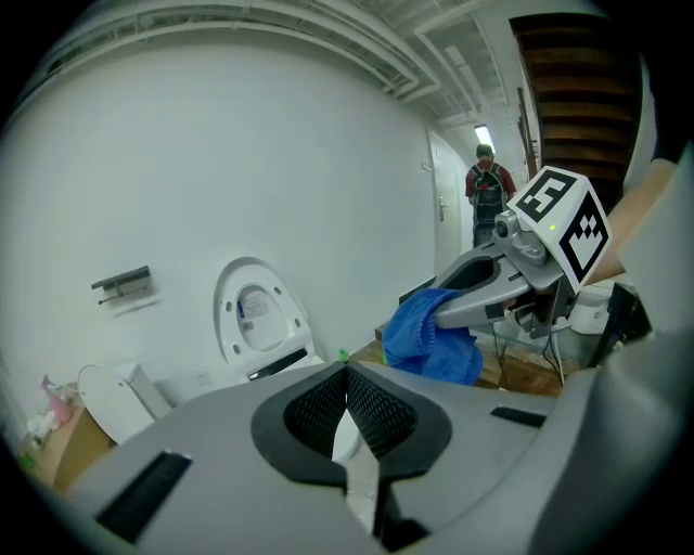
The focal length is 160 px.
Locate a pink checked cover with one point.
not visible
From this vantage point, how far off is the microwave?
microwave not visible
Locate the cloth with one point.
<431, 338>
